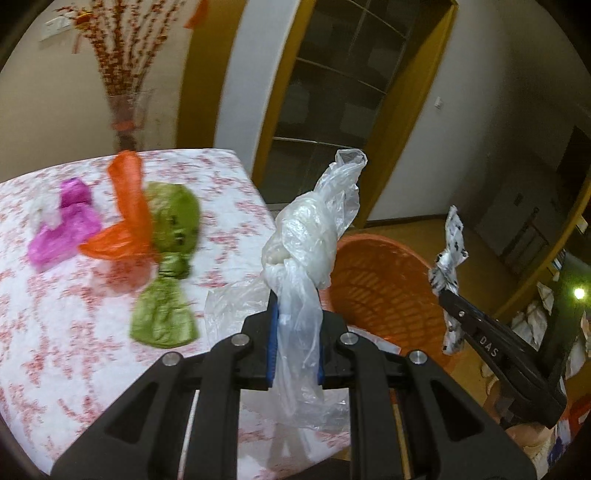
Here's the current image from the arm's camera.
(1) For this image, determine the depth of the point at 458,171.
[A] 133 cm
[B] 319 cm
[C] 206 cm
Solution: [C]
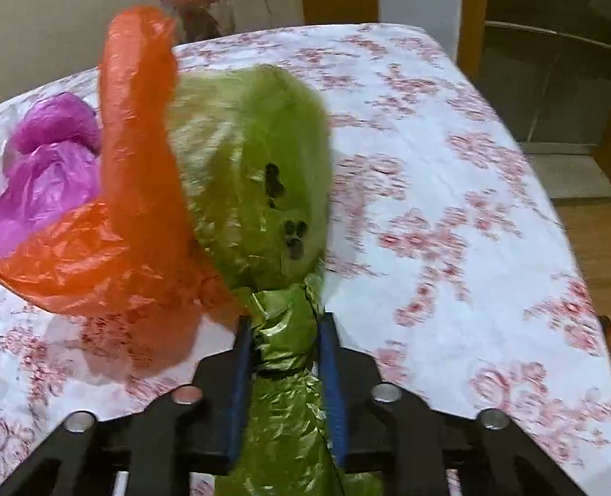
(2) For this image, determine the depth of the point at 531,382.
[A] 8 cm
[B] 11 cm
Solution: [B]
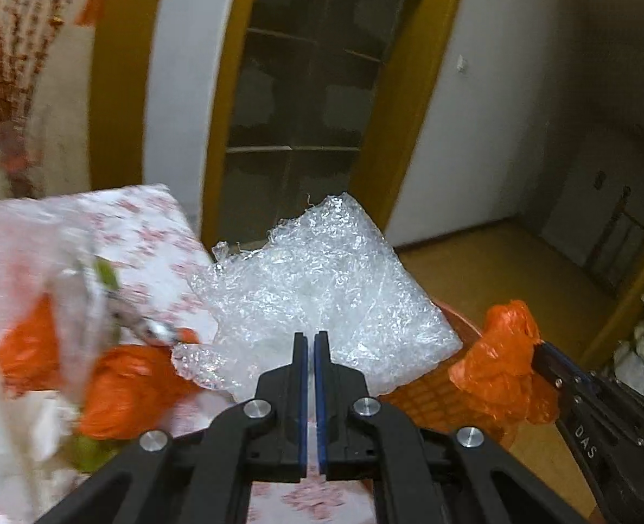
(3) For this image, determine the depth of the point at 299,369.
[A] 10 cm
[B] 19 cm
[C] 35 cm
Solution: [A]
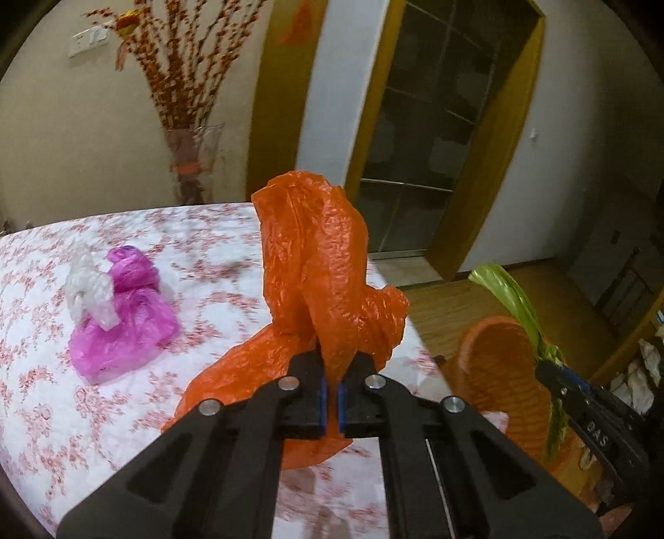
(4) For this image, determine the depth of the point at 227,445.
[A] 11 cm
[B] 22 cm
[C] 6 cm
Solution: [C]
